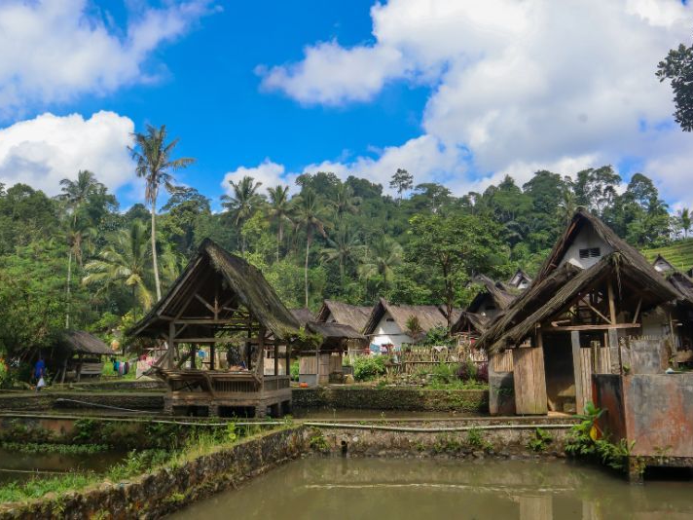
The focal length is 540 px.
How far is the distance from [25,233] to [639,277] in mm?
57329

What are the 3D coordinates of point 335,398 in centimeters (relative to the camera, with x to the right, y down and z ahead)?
(-47, 578, 2261)

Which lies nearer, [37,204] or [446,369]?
[446,369]

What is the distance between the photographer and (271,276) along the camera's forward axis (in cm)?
5374

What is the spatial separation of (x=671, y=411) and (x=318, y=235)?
6772 cm

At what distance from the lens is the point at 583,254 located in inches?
922

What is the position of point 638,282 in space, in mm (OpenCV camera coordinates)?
(7938, 623, 14890)

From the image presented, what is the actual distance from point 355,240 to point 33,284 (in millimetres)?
43465

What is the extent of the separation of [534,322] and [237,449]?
8269 millimetres

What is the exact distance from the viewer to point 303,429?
12986 mm

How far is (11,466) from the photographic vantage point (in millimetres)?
11538

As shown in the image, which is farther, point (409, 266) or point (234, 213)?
point (234, 213)

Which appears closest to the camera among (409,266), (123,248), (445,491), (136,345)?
(445,491)

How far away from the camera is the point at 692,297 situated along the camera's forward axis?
19.3 m

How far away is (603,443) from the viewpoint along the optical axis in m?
11.0

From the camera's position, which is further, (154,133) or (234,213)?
(234,213)

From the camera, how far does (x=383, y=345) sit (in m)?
41.6

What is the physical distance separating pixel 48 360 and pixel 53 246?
23712 mm

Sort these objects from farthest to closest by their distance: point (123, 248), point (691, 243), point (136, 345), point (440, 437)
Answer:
point (691, 243)
point (123, 248)
point (136, 345)
point (440, 437)

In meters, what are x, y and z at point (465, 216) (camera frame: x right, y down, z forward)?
(7.71, -2.80, 35.21)

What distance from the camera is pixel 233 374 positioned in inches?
625

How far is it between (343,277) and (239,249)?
19.3 metres

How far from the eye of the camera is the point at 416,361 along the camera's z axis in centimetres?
2466
